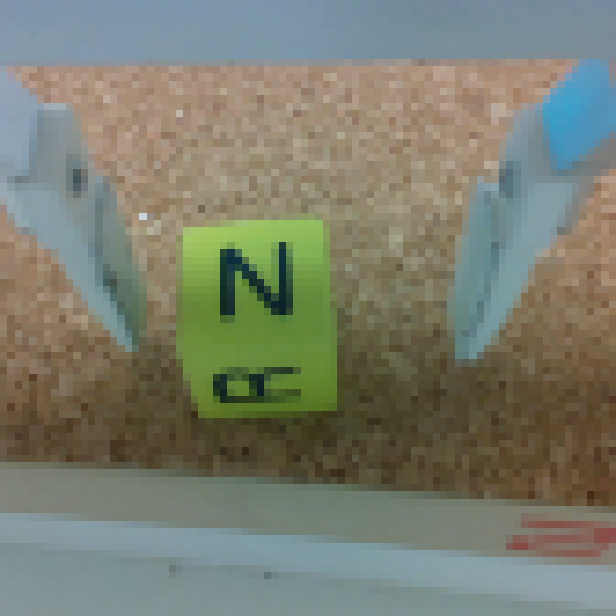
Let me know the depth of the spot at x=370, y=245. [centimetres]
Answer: Approximately 22.4 centimetres.
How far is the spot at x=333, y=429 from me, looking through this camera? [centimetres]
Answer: Approximately 19.4 centimetres.
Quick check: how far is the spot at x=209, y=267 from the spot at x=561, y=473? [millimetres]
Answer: Approximately 97 millimetres.
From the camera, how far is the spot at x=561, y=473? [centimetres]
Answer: Approximately 18.5 centimetres.
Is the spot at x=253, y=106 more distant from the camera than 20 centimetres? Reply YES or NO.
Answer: YES.
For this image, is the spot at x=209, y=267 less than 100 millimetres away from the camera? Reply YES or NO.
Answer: NO.
